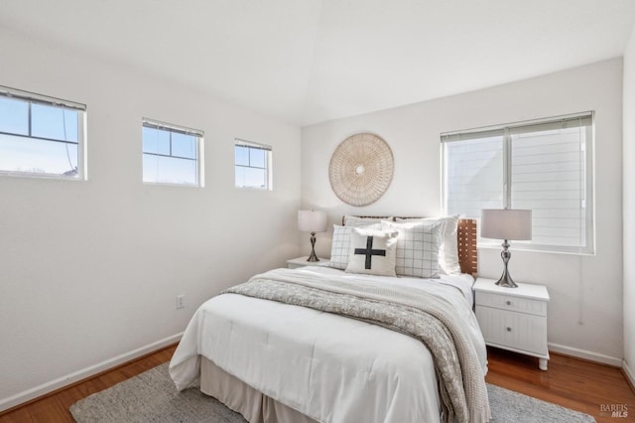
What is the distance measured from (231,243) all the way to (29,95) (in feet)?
6.38

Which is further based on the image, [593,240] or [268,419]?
[593,240]

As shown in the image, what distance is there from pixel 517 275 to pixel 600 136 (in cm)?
126

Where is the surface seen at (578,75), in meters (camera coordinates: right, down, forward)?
(2.08, -1.08, 2.39)

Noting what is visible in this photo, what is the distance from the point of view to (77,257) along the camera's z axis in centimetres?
218

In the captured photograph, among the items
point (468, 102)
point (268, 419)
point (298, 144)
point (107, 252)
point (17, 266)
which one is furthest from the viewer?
point (298, 144)

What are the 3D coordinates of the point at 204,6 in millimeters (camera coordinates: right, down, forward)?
(-827, -1505, 2209)

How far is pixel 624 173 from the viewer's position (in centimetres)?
220

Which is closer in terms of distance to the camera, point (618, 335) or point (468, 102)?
point (618, 335)

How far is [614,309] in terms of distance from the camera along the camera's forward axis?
2.28 meters

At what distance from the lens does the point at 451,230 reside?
272 centimetres

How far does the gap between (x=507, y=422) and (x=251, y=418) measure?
4.72 ft

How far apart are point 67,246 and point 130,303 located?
2.11 feet

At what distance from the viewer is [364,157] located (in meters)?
3.54

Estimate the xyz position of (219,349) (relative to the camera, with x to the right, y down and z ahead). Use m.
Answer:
(-0.58, 0.82, 1.78)

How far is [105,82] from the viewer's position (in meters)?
2.32

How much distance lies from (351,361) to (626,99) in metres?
2.67

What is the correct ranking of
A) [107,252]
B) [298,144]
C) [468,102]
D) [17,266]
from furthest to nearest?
1. [298,144]
2. [468,102]
3. [107,252]
4. [17,266]

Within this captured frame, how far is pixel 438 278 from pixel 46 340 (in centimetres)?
286

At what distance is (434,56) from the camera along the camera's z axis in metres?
2.59

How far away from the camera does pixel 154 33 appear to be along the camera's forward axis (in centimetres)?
227

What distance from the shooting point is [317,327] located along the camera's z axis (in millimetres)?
1519
